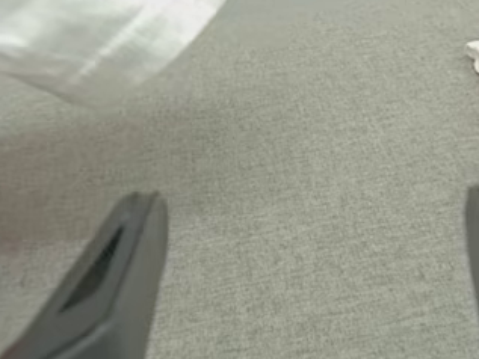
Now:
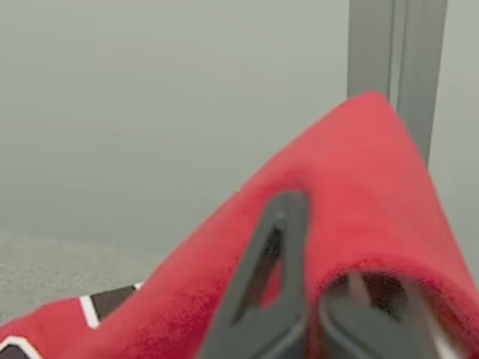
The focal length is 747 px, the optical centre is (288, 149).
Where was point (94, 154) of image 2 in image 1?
out of view
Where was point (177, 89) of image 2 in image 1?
out of view
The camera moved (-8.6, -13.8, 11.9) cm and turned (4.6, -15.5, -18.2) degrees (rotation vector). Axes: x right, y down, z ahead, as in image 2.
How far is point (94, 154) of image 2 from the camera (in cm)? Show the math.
Match in image 1: out of view, so can't triangulate
Depth ≈ 74.3 cm
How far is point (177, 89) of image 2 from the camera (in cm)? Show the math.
Match in image 1: out of view, so can't triangulate
Depth ≈ 68.4 cm
